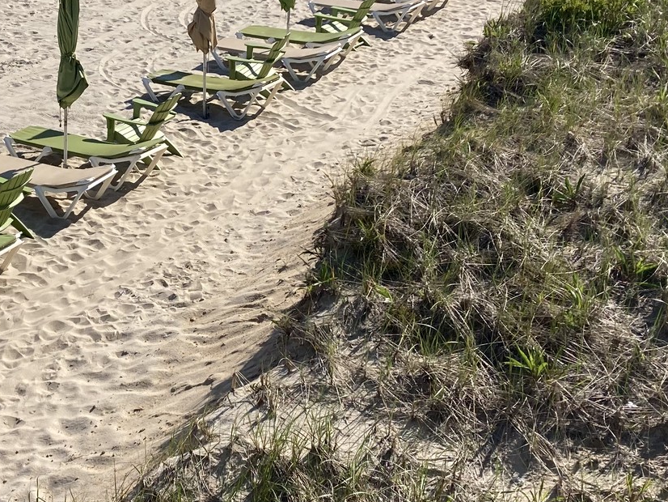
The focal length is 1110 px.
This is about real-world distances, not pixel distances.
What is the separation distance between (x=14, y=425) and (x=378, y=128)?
5.53 meters

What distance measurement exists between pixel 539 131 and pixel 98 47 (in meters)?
6.58

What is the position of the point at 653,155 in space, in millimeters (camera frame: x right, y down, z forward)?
(2092, -652, 7775)

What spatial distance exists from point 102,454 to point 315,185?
13.3 ft

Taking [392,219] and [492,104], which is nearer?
[392,219]

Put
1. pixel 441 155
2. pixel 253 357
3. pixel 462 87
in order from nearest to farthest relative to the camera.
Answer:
pixel 253 357
pixel 441 155
pixel 462 87

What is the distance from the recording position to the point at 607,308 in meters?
6.34

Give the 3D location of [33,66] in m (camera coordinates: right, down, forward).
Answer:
(-3.43, -2.11, 12.28)

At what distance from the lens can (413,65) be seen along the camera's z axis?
1281 cm

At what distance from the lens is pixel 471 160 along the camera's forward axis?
7.82 metres

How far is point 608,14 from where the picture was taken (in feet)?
34.4

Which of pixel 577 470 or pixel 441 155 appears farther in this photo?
pixel 441 155

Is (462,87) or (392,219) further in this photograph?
(462,87)

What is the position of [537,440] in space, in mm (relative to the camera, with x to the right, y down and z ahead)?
(942, 887, 5558)

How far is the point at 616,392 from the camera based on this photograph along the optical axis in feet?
19.0

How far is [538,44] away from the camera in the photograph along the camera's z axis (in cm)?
1047

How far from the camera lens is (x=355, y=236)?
724 cm

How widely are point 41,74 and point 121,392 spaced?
6327 millimetres

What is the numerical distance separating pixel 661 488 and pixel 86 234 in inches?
197

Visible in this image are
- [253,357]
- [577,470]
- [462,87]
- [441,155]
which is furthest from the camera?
[462,87]

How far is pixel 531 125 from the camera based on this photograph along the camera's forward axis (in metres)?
8.44

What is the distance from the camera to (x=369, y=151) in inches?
404

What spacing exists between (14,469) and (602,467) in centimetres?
306
